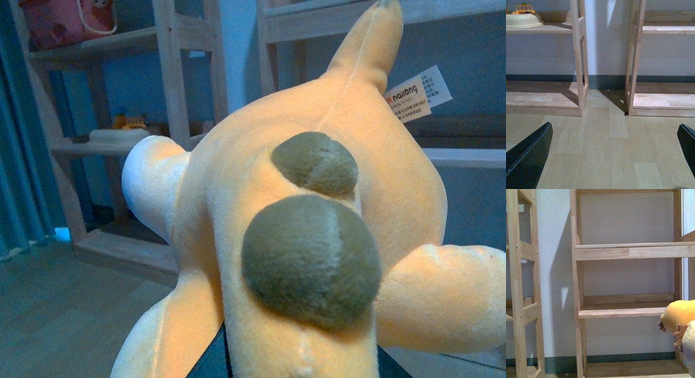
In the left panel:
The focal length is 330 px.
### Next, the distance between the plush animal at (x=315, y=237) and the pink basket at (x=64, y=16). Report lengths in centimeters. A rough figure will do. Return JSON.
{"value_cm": 114}

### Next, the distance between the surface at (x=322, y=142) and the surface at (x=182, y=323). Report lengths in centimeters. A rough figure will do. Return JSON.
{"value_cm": 8}

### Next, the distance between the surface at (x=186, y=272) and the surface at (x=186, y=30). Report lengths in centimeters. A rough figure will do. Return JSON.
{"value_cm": 87}

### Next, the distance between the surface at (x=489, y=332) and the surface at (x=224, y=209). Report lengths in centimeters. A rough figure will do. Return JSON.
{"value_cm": 10}

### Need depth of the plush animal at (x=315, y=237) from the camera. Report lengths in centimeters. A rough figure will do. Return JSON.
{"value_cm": 6}

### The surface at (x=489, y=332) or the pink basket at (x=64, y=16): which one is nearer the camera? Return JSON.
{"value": "surface at (x=489, y=332)"}

